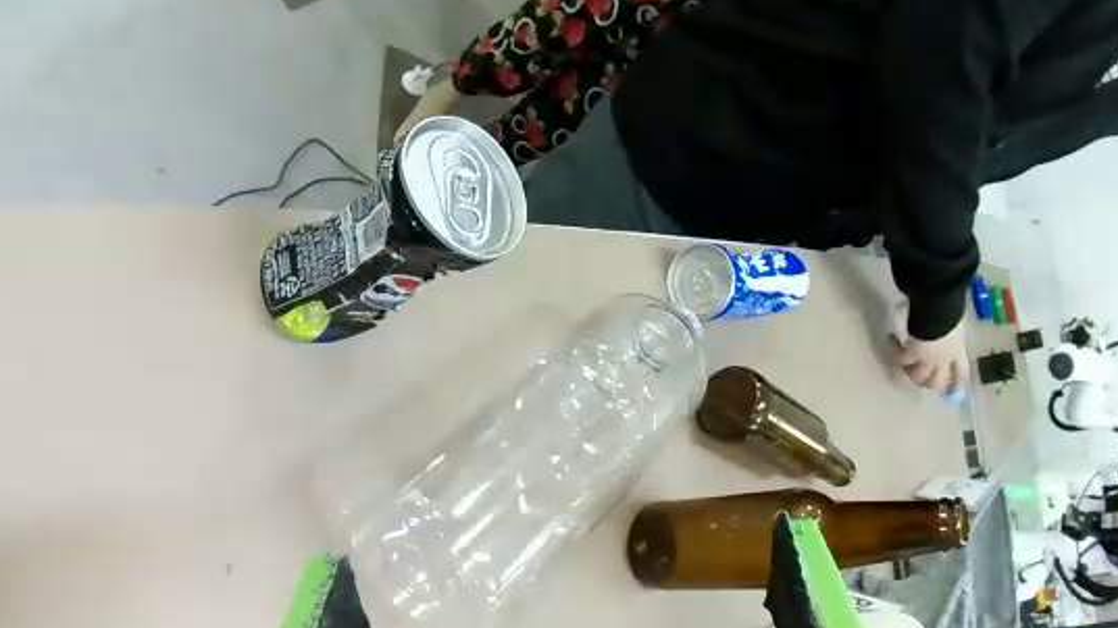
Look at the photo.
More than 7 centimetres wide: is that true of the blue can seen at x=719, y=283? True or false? False.
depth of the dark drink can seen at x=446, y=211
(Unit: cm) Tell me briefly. 23.8 centimetres from the camera.
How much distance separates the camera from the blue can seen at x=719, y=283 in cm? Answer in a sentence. I'd say 48.7 centimetres.
